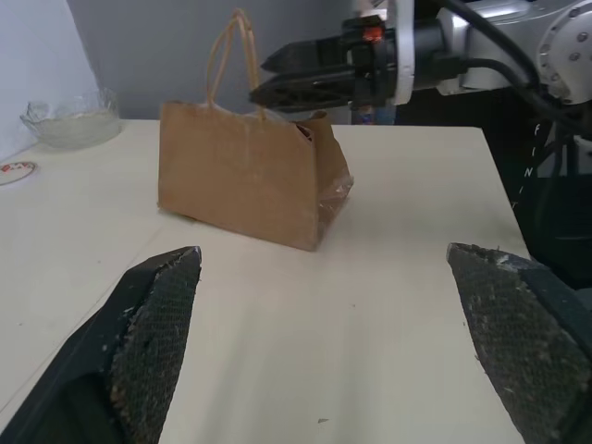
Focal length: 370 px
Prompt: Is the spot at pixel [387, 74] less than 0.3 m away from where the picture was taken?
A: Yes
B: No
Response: A: Yes

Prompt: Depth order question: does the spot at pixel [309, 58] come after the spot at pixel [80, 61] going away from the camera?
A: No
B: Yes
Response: A: No

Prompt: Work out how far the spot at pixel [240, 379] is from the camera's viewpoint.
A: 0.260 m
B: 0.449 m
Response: A: 0.260 m

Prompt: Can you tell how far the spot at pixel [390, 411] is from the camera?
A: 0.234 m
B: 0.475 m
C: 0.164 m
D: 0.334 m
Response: A: 0.234 m

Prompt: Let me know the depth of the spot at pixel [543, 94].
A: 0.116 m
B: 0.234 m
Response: B: 0.234 m

